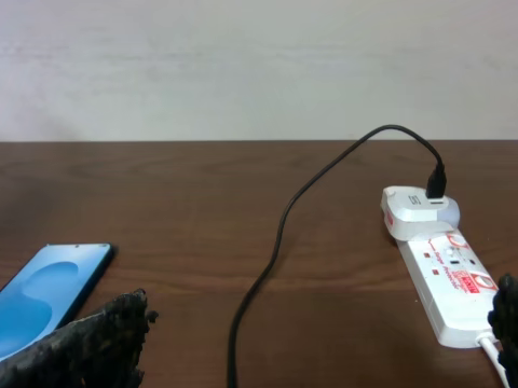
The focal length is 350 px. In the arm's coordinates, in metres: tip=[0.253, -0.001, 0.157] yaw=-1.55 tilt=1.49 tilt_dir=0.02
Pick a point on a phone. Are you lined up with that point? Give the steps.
Phone: at (36, 303)
Where the gripper would land, going straight down: below the picture
Gap right in the picture ≈ -0.226 m
Gap up in the picture ≈ 0.144 m
Picture right, in the arm's axes = (cos(yaw), sin(yaw)) = (cos(-1.55), sin(-1.55)) = (0.021, -1.000)
Picture up, in the arm's axes = (-sin(yaw), cos(yaw)) = (1.000, 0.021)
Move = gap right × picture right + gap up × picture up = -0.226 × (0.021, -1.000) + 0.144 × (1.000, 0.021) = (0.139, 0.229) m
New position = tip + move = (0.253, -0.001) + (0.139, 0.229) = (0.392, 0.228) m
Length of the move = √(0.139² + 0.229²) = 0.268 m
Lined up (within 0.02 m)? 0.268 ≥ 0.02, so no
